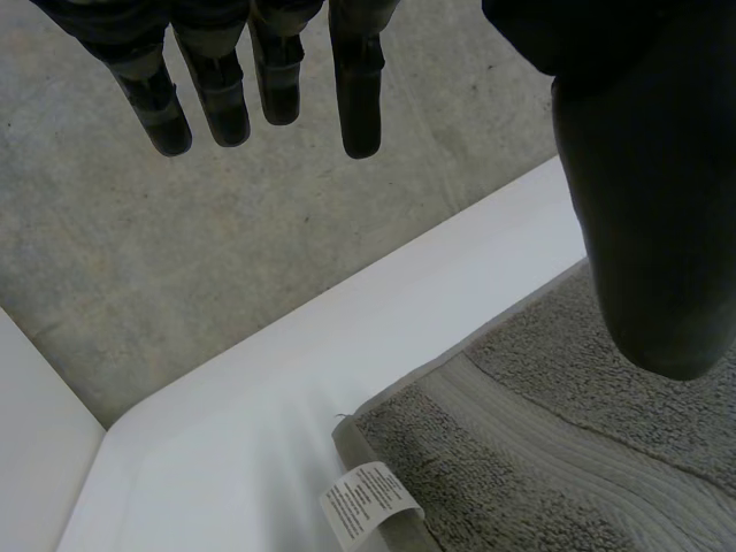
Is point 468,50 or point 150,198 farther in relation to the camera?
point 468,50

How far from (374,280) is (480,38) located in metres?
0.381

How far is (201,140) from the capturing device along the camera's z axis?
0.548 metres

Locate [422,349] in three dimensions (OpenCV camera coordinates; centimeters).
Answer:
(4.7, 6.0, 39.3)

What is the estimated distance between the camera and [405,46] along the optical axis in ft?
1.996

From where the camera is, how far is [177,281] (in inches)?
22.48

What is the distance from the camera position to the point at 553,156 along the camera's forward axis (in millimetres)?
723

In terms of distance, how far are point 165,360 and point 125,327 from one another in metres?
0.064

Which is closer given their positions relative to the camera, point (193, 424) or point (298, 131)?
point (193, 424)

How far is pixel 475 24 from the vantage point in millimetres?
635

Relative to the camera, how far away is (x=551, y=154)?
72.1 cm

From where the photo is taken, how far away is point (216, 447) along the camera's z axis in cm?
40.0

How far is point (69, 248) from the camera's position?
1.721 feet

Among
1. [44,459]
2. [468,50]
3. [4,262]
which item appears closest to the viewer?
[44,459]

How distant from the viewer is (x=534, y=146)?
27.76 inches

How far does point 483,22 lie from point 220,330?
567 mm

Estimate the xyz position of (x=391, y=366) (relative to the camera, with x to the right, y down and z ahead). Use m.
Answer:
(0.019, 0.075, 0.391)

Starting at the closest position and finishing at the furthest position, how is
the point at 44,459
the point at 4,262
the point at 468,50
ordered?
1. the point at 44,459
2. the point at 4,262
3. the point at 468,50

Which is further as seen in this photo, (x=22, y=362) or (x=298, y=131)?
(x=298, y=131)

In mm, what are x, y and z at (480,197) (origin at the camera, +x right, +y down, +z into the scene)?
(169, -126, 689)

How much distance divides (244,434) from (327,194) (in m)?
0.334

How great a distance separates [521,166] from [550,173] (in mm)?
55

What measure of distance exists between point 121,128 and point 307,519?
47.3 cm
